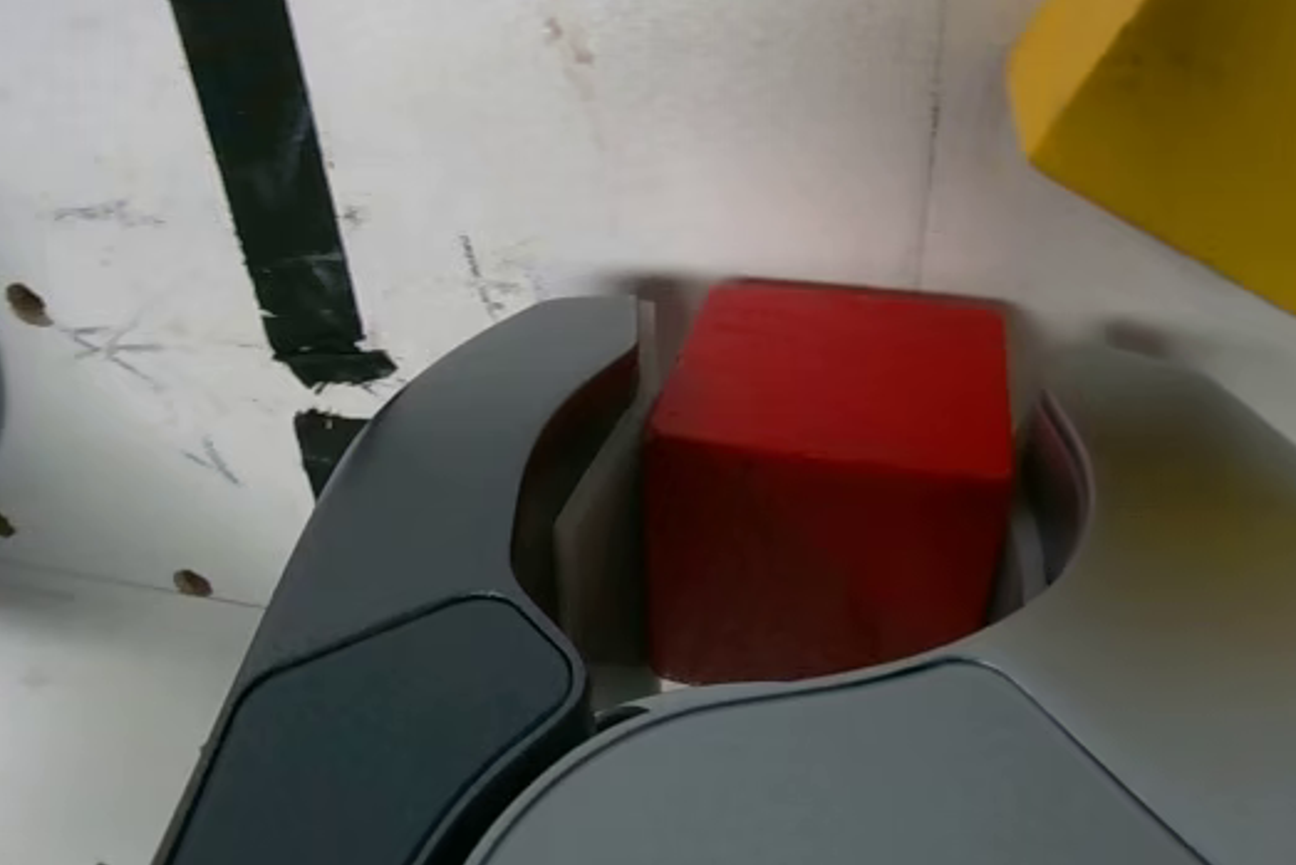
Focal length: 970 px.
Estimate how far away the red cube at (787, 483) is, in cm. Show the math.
Physical size ≈ 3.9 cm
Edge pixels: (645, 483), (1009, 483)
Size in the image = 1009 − 645 = 364 px
Depth = focal length × physical size ÷ size in the image = 970 × 3.9 ÷ 364 = 10.4 cm
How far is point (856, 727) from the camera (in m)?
0.062
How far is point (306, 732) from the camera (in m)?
0.068
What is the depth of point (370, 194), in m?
0.152
